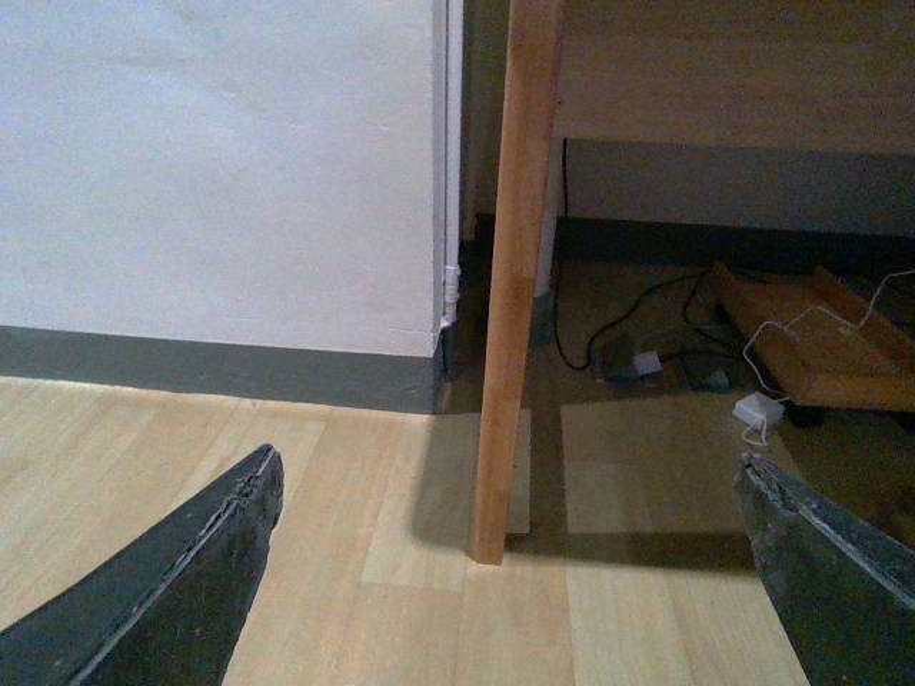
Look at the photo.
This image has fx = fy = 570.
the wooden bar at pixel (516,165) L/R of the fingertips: Right
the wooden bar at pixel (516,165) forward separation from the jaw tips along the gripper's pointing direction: 0.359 m
